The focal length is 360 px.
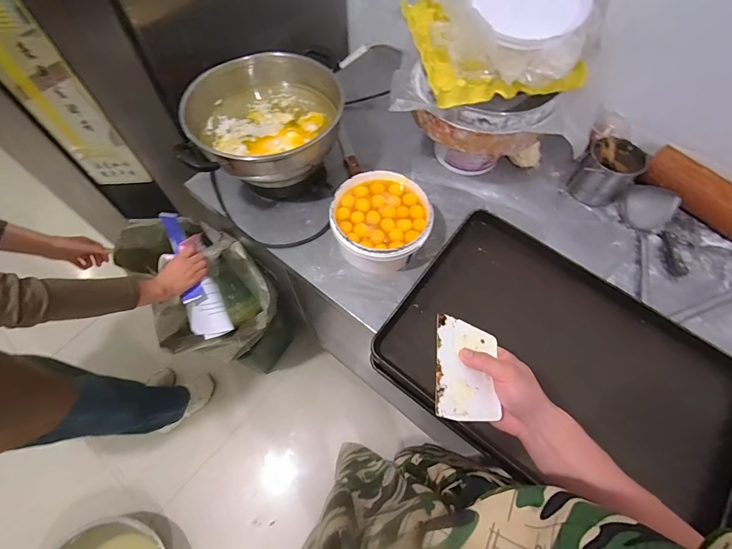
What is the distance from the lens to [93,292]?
64.2 centimetres

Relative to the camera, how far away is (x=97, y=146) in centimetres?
99.3

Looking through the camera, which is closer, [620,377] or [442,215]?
[620,377]

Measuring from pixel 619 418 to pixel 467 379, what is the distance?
1.331 ft

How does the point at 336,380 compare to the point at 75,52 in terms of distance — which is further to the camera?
the point at 336,380

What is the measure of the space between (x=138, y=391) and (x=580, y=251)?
1312 millimetres

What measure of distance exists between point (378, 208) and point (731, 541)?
2.134 feet

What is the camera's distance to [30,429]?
836mm

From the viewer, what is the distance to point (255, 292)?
39.69 inches

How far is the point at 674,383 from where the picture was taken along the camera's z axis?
25.02 inches

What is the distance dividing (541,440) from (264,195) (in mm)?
752

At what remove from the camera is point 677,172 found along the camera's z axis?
80.8cm

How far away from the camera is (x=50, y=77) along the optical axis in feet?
2.69

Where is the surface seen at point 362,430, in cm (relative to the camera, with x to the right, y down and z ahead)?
(-1.4, 60.5, 139.5)

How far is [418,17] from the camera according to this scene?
0.72 m

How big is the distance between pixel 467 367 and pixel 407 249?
1.008 ft

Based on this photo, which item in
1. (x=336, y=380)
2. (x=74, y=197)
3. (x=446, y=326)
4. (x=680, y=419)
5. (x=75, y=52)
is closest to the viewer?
(x=446, y=326)

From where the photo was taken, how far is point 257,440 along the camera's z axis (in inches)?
53.10

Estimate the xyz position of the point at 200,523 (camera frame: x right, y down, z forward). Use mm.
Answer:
(-559, 841, 1210)

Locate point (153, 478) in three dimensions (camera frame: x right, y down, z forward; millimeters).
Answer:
(-775, 743, 1308)

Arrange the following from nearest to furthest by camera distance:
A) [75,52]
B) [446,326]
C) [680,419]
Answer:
[446,326]
[680,419]
[75,52]

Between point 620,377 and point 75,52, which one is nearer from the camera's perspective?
point 620,377

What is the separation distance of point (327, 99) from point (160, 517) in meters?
1.44
